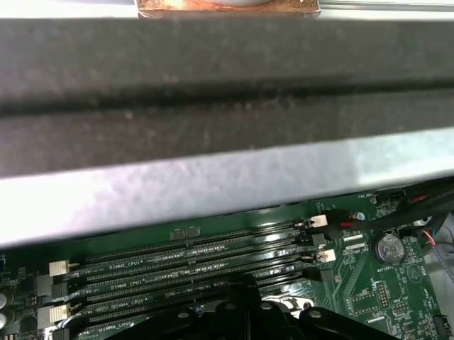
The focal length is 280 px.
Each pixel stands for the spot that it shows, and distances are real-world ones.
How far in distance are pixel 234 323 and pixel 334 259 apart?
90 mm

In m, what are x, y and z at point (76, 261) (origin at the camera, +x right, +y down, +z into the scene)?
(-0.079, 0.046, 0.146)

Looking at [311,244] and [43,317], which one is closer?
[43,317]

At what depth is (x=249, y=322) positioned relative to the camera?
4.10 inches

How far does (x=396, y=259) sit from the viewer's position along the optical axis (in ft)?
0.605

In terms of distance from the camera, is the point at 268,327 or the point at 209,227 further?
the point at 209,227

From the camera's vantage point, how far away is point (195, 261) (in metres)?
0.163

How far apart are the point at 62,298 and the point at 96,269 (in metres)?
0.022

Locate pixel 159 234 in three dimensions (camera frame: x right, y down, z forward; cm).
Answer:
(-4.0, 3.6, 16.3)

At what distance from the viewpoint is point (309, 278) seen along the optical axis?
0.173m

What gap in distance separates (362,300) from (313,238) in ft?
0.190

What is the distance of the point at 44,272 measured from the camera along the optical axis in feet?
0.480

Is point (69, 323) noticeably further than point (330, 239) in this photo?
No

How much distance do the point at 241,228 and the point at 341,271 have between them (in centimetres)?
7.2

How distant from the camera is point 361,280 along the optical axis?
0.597 ft

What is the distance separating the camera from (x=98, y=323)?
146 millimetres

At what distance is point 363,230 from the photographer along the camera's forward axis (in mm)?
191
